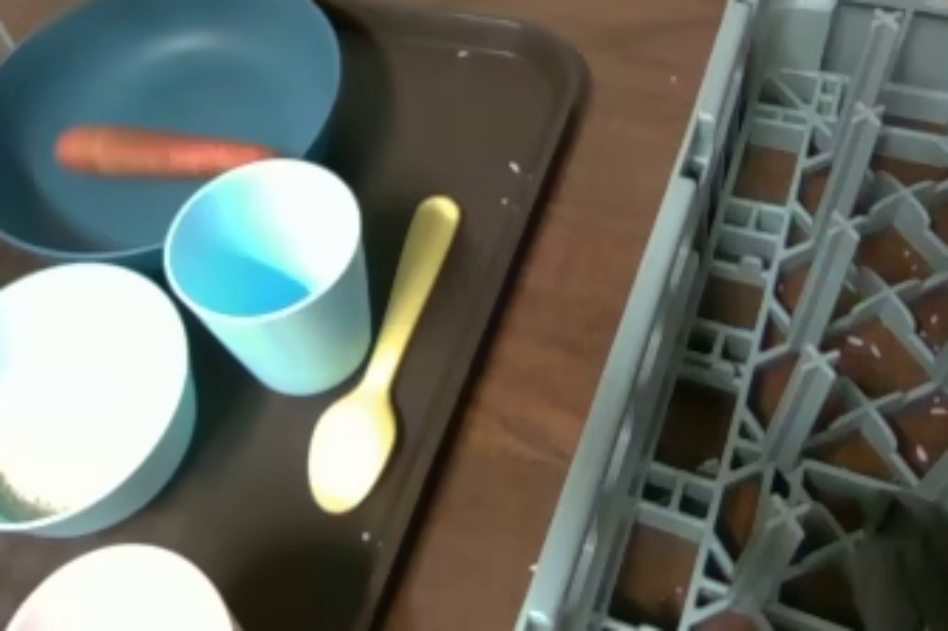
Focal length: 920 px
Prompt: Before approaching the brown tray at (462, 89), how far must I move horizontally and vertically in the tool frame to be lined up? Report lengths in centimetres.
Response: right 3.8, then down 6.1

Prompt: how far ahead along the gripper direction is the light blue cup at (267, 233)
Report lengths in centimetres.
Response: 28.6

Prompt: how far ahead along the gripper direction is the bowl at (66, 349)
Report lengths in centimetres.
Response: 28.5

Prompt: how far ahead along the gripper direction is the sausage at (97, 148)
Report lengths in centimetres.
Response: 39.7

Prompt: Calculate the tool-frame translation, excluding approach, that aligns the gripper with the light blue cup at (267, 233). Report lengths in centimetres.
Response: left 5.3, then down 8.8

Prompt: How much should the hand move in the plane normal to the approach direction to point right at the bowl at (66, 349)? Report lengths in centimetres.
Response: left 14.7, then down 14.6

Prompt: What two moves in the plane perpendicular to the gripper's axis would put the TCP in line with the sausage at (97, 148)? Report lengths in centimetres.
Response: left 15.9, then down 8.8

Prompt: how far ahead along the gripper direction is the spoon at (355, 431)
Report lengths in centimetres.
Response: 24.4

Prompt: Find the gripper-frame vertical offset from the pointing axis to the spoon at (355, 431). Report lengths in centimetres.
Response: down 15.9

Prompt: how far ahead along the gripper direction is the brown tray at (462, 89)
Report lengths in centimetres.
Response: 41.9

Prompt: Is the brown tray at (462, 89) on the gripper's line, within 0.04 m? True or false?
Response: False

